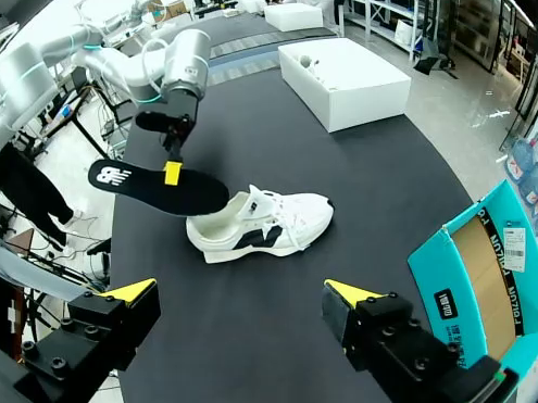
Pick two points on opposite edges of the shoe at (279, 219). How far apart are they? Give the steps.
Actual size ≈ 27.6 cm
Edge pixels: (187, 229), (331, 214)
Size in the image = √((331 − 187)² + (229 − 214)²) = 145 px
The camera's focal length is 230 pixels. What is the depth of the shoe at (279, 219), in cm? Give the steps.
Depth = focal length × actual size ÷ size in the image = 230 × 27.6 ÷ 145 = 43.8 cm
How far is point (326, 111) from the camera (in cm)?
54.6
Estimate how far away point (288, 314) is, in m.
0.384
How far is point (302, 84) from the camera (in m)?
0.631
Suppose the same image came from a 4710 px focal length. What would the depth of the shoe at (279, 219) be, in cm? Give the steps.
Depth = focal length × actual size ÷ size in the image = 4710 × 27.6 ÷ 145 = 896.5 cm
